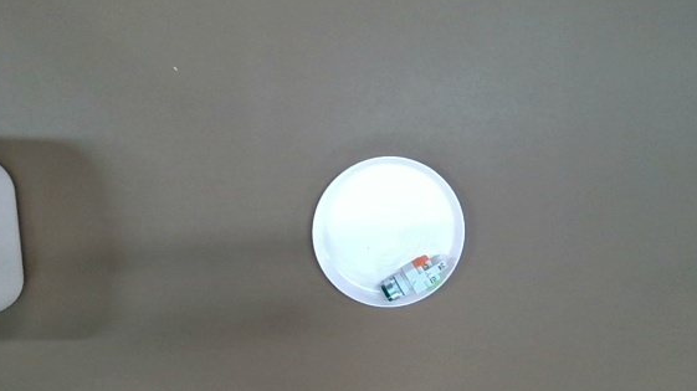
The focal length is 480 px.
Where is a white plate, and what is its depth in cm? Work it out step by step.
Pixel: (388, 211)
Edge pixels: (312, 231), (464, 231)
Size in pixels = 464 - 312 = 152 px
Actual size: about 18.4 cm
Distance = focal length * actual size / size in pixels = 480 * 18.4 / 152 = 58.1 cm
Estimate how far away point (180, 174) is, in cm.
59.0
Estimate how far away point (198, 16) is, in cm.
55.8
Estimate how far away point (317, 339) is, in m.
0.624
